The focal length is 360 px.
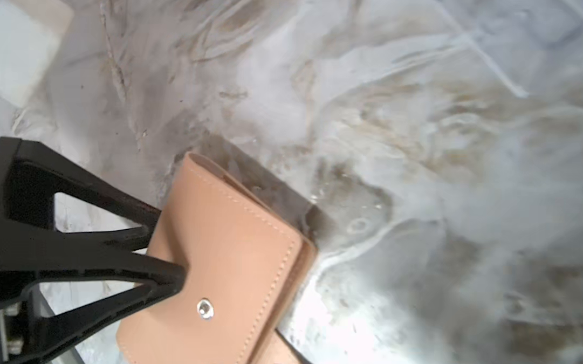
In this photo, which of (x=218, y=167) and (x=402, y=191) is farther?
(x=218, y=167)

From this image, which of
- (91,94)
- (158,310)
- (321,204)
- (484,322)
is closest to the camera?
(484,322)

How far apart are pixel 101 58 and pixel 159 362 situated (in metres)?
0.19

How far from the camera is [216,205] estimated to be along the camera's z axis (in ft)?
0.52

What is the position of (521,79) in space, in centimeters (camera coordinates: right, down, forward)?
(6.9, -3.0, 12.1)

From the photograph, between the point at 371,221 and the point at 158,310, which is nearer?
the point at 371,221

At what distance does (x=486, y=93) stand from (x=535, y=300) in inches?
2.39

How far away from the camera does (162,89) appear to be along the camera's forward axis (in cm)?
20.4

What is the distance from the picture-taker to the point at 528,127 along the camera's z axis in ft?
0.39

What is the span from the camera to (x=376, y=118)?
0.14m

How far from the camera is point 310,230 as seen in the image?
15.4 centimetres

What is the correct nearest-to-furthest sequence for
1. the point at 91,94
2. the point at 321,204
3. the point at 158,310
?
the point at 321,204
the point at 158,310
the point at 91,94

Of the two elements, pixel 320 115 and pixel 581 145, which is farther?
pixel 320 115

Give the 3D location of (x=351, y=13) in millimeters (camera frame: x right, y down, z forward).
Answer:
(23, -63, 148)

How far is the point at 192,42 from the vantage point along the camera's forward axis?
7.57 inches

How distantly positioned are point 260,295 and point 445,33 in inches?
4.41

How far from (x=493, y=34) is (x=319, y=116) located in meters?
0.06

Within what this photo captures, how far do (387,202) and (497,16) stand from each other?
0.07 meters

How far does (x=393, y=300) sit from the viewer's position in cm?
13.7

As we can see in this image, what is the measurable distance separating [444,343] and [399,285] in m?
0.02

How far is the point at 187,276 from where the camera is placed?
0.16 m

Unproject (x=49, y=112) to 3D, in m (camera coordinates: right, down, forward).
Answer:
(-0.195, -0.052, 0.270)

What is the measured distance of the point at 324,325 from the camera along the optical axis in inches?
5.87
